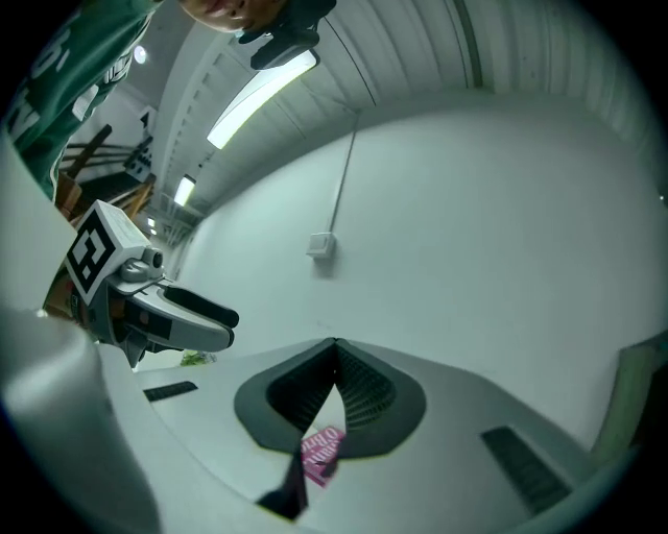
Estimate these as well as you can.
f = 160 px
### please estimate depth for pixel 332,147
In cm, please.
About 86.2 centimetres.

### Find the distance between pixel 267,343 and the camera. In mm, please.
About 544 millimetres.

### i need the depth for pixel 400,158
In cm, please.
About 55.2 centimetres.

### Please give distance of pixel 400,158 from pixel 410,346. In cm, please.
About 68.2 centimetres.

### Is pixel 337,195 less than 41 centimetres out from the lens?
No.

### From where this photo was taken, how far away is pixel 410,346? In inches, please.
About 12.8 inches.

